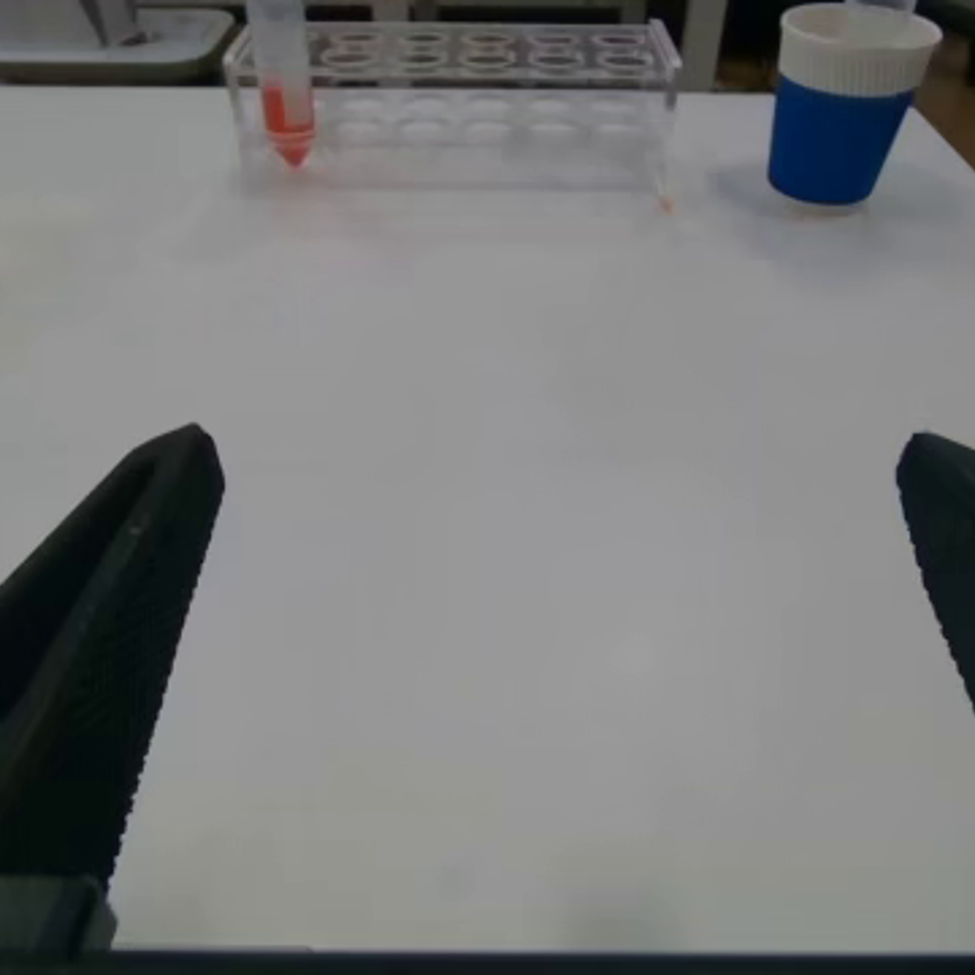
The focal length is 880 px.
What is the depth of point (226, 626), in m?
0.282
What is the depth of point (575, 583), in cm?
29.8
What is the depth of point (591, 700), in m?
0.265
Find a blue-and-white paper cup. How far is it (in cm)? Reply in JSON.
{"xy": [854, 50], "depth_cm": 41.9}
